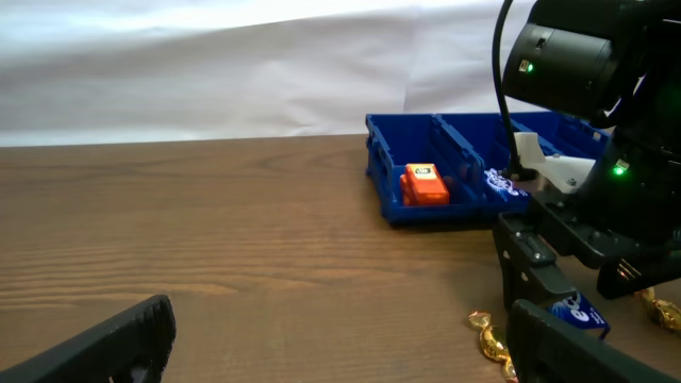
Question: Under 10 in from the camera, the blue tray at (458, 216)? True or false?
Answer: false

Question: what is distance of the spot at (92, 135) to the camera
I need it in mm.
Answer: 571 mm

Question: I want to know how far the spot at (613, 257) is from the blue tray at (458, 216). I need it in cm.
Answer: 18.5 cm

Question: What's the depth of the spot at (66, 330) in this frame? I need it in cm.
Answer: 27.8 cm

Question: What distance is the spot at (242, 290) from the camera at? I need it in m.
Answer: 0.317 m

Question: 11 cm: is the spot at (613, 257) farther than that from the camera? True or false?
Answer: true

